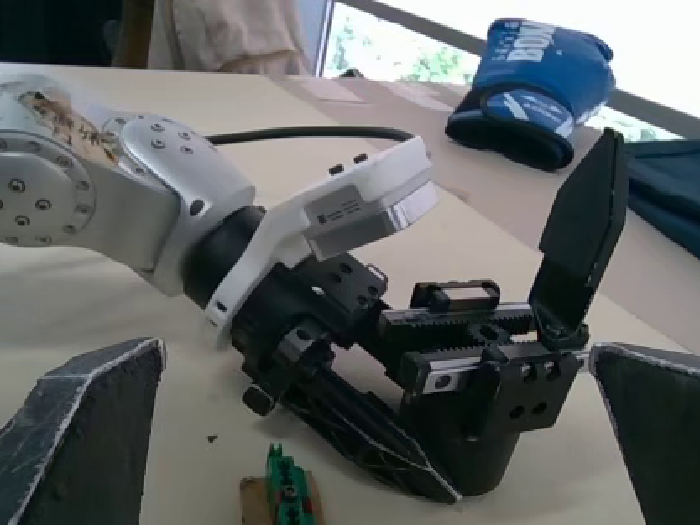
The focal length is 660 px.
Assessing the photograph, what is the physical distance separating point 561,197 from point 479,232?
24.5cm

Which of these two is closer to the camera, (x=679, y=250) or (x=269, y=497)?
(x=269, y=497)

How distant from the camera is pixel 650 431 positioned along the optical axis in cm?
8.8

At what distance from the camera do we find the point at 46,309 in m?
0.297

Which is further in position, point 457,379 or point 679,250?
point 679,250

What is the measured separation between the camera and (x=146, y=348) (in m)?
0.096

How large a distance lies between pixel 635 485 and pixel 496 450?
0.475ft

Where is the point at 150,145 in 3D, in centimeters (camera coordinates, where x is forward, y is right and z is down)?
(26.6, -8.0, -4.7)

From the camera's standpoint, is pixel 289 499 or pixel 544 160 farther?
pixel 544 160

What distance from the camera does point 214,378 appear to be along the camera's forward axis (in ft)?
0.913

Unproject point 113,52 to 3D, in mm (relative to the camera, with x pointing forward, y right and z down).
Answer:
(986, -350, -310)

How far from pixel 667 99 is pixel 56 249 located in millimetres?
886

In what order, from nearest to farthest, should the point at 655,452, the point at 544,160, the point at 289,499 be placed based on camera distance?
the point at 655,452 → the point at 289,499 → the point at 544,160

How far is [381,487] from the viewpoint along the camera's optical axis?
0.242 meters

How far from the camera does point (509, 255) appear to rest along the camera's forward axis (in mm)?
454

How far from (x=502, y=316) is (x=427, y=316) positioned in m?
0.031

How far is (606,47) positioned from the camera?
806 millimetres

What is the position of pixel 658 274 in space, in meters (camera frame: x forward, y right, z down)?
(0.484, 0.226, 0.009)

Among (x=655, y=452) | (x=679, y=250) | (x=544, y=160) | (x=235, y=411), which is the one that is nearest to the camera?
(x=655, y=452)

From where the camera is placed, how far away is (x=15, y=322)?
285mm

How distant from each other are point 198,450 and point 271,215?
0.090 m

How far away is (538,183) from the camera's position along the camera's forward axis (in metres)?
0.625

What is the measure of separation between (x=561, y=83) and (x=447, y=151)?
0.616ft
